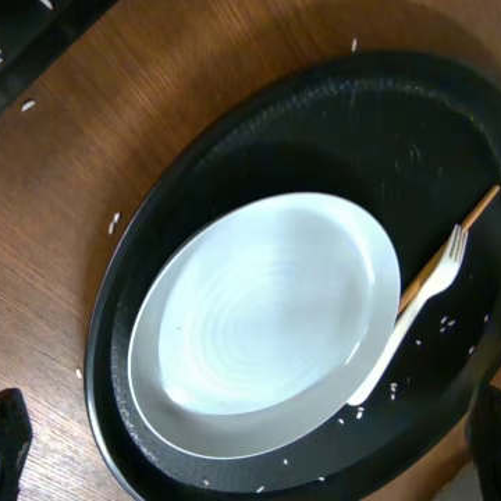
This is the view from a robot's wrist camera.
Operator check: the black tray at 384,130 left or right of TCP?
right
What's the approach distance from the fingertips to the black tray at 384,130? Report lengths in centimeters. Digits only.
21.1
